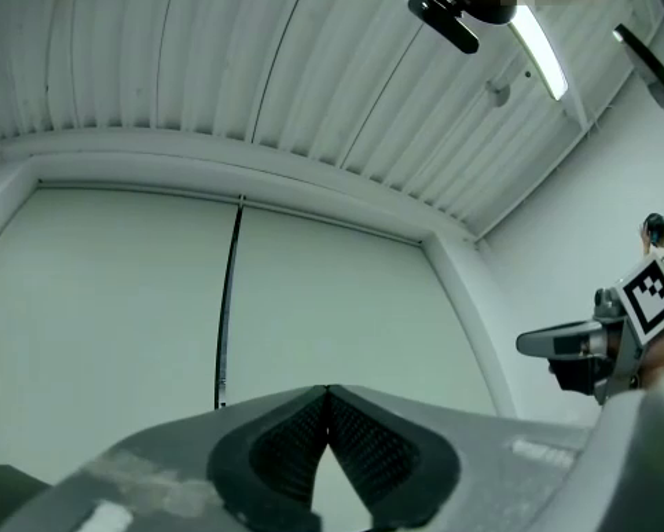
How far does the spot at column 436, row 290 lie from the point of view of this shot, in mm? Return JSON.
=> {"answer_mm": 1672}
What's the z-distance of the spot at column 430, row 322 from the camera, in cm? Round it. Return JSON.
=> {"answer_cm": 141}
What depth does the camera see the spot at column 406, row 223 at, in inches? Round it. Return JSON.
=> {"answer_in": 72}
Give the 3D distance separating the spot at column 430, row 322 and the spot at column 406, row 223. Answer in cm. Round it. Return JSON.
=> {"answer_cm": 90}
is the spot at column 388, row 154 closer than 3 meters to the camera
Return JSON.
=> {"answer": true}
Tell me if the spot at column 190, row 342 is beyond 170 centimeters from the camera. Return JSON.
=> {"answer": false}
